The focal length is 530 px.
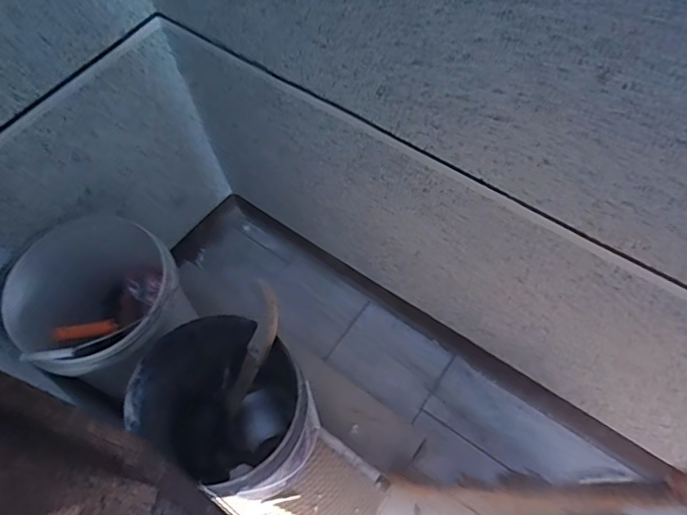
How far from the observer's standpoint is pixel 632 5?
467mm

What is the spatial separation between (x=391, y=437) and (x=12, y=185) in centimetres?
93.1

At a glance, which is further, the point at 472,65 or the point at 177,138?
the point at 177,138

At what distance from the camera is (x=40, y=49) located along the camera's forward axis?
2.849 feet

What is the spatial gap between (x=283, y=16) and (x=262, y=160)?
0.459 m

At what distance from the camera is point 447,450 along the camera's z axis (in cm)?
122.6

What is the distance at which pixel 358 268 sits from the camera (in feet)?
4.331

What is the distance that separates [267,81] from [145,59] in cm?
28.8

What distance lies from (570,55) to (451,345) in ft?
2.923

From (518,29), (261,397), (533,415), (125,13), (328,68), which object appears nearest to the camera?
(518,29)

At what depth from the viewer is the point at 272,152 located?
1138 mm

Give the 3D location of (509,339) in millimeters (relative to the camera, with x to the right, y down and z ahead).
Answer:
(346, 171, 1100)

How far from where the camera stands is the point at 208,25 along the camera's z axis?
36.13 inches

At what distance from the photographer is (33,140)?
945 mm

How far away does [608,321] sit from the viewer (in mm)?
833

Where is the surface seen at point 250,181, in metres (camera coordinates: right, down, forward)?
(-0.230, -0.190, 1.330)

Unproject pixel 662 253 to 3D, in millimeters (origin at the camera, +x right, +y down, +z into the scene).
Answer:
(401, -5, 663)

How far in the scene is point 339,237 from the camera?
1.246 meters

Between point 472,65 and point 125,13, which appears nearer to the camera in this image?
point 472,65

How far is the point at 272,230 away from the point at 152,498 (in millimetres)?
1024

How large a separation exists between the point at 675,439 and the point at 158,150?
120.1 centimetres

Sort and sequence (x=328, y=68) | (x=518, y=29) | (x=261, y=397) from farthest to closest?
(x=261, y=397)
(x=328, y=68)
(x=518, y=29)

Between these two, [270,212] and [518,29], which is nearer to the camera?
[518,29]
